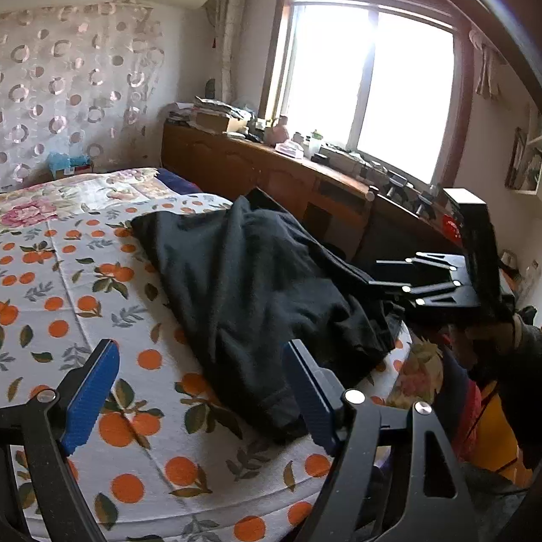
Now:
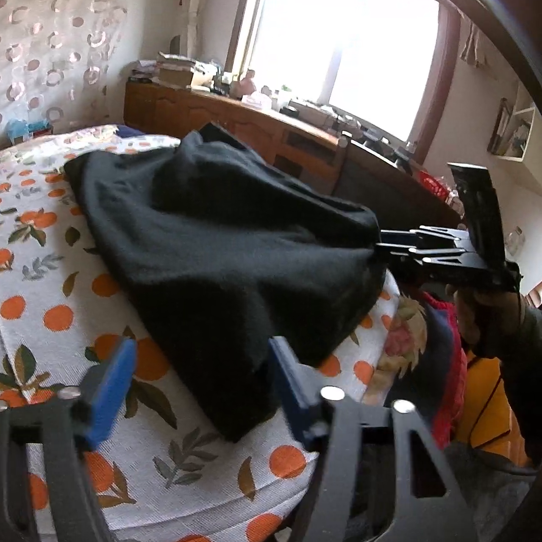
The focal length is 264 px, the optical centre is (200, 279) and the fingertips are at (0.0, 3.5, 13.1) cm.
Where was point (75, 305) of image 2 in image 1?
[162, 350]
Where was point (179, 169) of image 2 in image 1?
[232, 235]
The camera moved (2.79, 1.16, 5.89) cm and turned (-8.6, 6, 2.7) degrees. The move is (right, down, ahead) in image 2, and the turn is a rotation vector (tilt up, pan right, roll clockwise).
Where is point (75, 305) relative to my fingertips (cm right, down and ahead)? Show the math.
Match in image 1: (162, 350)
Lens distortion: too large to triangulate
Estimated depth ≈ 15.3 cm
Right of the camera ≈ -7.9 cm
Down from the camera ≈ 1.6 cm
From the fingertips = (right, down, depth) - fingertips = (-7.9, 1.6, 15.3) - (0.0, 3.5, 13.1) = (-7.9, -1.9, 2.2) cm
If I closed now, would that point be between the fingertips? no
